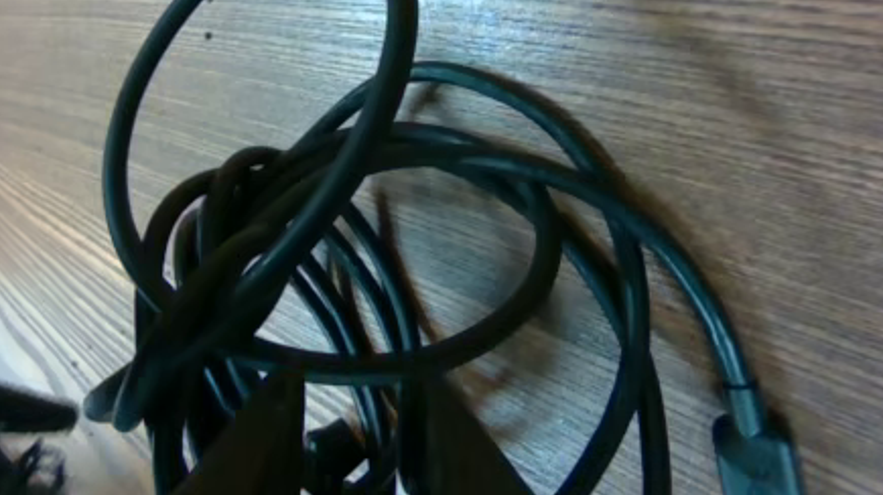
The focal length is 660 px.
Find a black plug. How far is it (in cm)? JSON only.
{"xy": [760, 471], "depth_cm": 13.6}
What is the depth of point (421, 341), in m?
0.200
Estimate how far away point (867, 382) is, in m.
0.125
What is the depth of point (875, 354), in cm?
12.4
